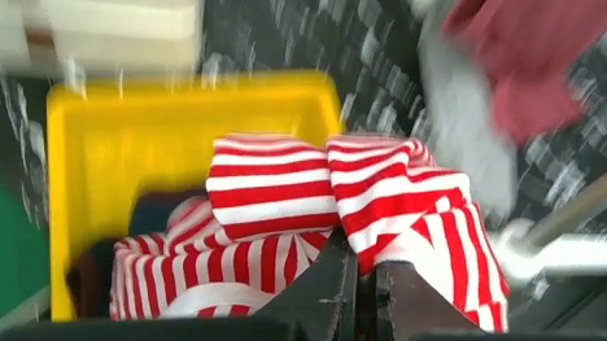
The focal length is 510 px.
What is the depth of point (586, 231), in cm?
61.1
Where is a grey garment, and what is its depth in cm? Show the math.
Position in the image: (463, 143)
Edges: (428, 14), (498, 223)
Size in the image = sqrt((498 - 428)**2 + (223 - 14)**2) = 220 px
Real size ~ 27.5 cm
Distance from the camera = focal length * real size / size in the image = 510 * 27.5 / 220 = 63.8 cm
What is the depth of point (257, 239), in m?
0.150
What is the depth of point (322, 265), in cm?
10.8
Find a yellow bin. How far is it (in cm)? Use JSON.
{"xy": [123, 140], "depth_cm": 48.3}
